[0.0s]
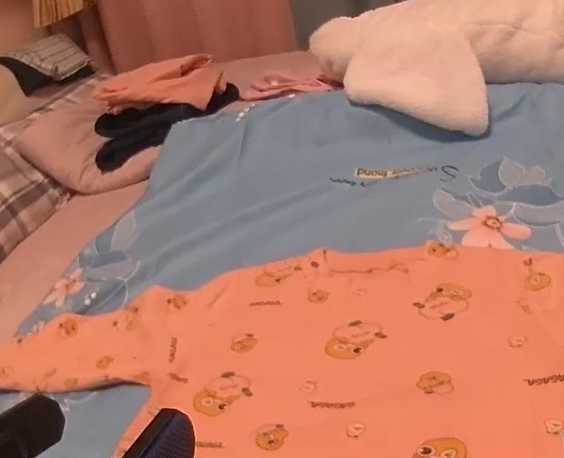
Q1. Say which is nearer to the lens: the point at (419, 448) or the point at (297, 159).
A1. the point at (419, 448)

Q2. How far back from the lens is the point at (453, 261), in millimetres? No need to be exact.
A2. 393 mm

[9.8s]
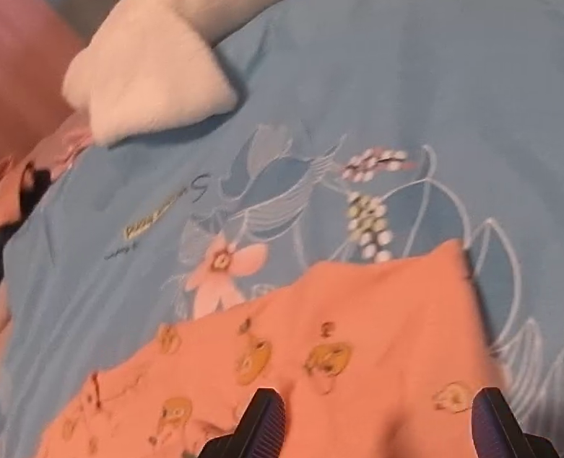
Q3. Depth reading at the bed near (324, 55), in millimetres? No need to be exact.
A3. 416 mm

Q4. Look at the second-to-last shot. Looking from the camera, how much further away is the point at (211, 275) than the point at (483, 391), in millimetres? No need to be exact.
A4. 258 mm

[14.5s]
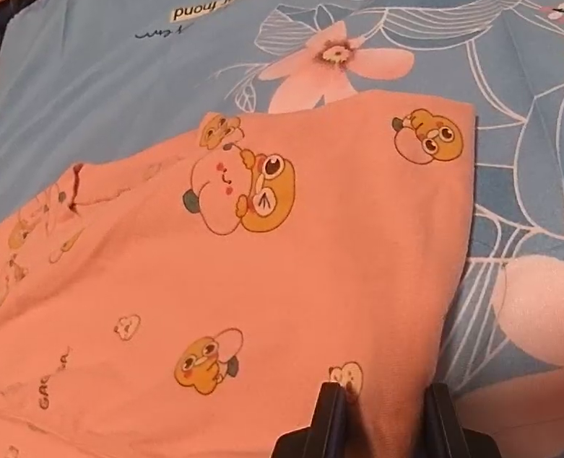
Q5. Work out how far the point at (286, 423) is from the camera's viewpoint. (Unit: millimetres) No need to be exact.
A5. 118 mm

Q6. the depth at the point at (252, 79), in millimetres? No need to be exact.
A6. 250 mm

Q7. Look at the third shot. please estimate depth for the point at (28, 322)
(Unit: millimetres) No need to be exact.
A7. 210 mm

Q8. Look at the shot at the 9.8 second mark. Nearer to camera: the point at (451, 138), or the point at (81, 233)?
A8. the point at (451, 138)

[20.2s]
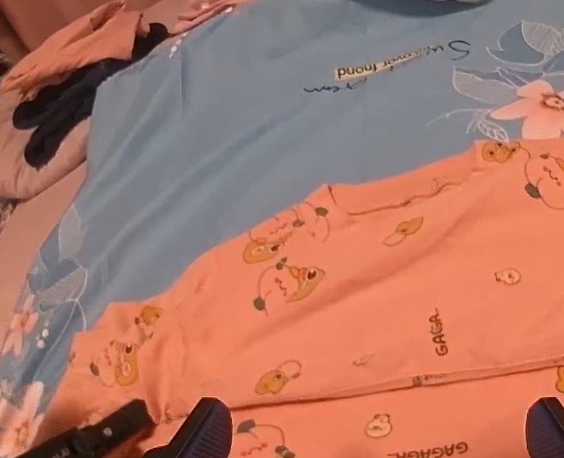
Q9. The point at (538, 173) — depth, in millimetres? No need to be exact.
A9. 228 mm

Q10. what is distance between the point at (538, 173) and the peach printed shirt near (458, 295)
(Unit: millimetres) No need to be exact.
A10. 91 mm

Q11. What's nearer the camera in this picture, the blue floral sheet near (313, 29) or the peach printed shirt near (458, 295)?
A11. the peach printed shirt

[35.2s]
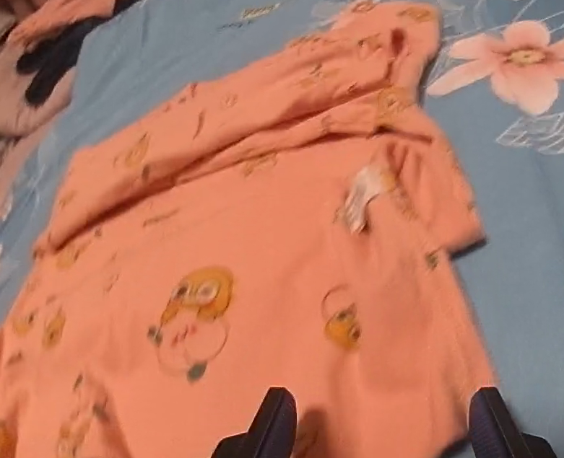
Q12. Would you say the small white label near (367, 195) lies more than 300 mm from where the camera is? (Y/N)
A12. N

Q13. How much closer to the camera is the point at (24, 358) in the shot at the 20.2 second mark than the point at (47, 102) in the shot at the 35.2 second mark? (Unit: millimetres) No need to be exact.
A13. 483 mm

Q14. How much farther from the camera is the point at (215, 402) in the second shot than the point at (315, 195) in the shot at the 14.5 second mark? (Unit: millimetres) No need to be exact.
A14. 92 mm

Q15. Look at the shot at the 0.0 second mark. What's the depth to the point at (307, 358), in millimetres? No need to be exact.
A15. 350 mm

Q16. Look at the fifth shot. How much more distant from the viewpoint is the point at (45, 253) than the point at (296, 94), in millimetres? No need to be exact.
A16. 89 mm

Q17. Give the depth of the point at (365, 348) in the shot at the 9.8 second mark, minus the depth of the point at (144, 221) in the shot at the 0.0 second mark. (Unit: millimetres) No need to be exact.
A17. -532 mm

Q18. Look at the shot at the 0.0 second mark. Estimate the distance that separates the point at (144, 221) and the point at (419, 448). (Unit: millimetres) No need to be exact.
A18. 601 mm

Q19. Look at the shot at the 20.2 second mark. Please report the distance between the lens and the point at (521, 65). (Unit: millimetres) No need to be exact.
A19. 336 mm

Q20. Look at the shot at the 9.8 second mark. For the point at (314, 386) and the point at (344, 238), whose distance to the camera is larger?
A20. the point at (344, 238)

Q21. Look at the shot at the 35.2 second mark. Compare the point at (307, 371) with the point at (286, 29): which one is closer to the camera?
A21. the point at (307, 371)

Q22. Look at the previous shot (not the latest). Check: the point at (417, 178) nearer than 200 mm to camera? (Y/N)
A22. N

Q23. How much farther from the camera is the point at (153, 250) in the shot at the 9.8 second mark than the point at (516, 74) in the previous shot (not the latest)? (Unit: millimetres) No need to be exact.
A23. 127 mm

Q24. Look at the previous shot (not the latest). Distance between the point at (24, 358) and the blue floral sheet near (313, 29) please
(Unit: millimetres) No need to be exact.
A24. 515 mm

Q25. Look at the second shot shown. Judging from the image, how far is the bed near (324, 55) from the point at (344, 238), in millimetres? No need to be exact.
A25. 237 mm

